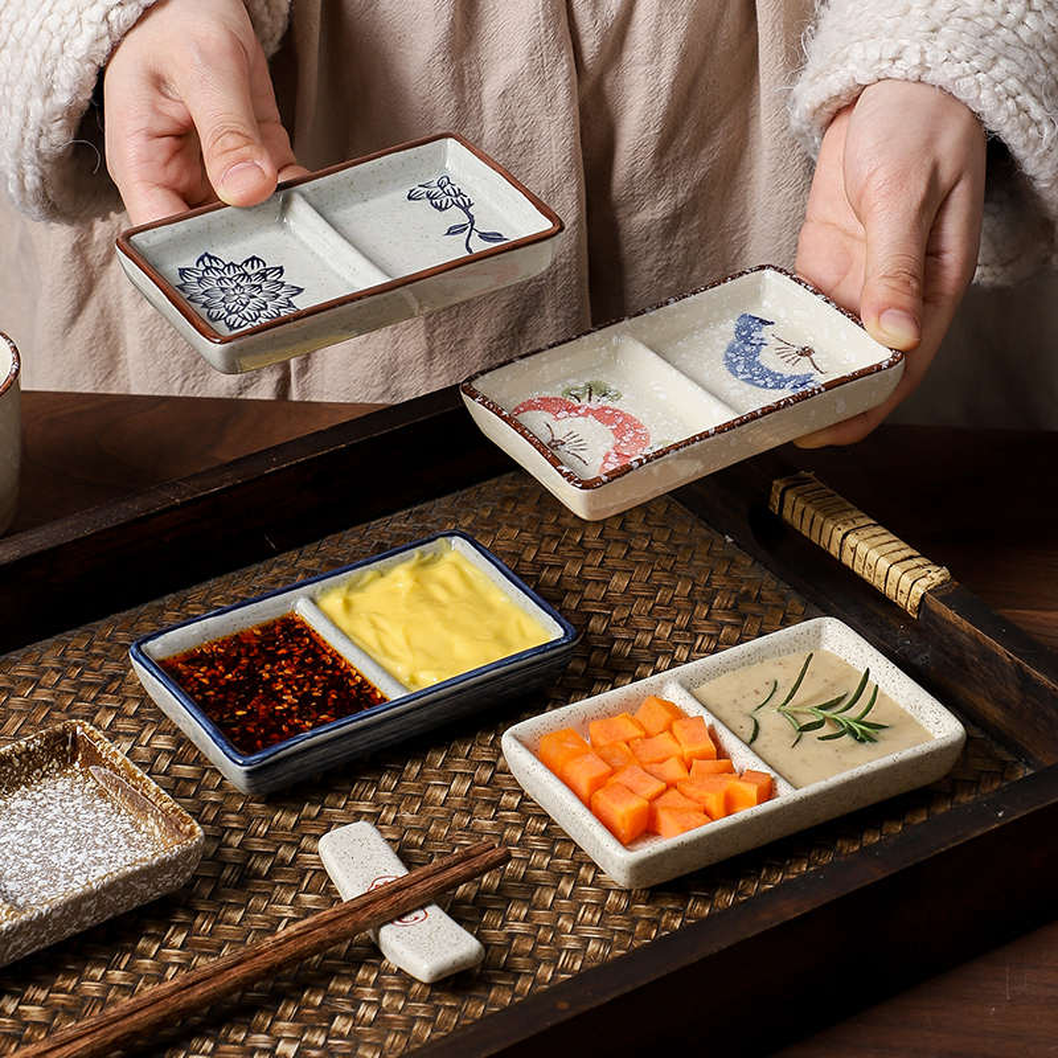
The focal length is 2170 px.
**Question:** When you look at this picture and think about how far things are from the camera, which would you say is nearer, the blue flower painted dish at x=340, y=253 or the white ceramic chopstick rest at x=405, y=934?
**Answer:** the white ceramic chopstick rest

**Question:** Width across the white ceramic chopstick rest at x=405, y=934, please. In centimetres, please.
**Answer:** 1.9 centimetres

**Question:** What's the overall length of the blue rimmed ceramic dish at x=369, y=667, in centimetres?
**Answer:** 12.9 centimetres

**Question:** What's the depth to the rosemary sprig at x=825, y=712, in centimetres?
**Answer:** 67.1 centimetres

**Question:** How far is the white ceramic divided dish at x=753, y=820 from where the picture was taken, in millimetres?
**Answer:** 620 millimetres

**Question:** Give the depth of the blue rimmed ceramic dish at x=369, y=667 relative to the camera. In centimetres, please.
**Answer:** 69.0 centimetres

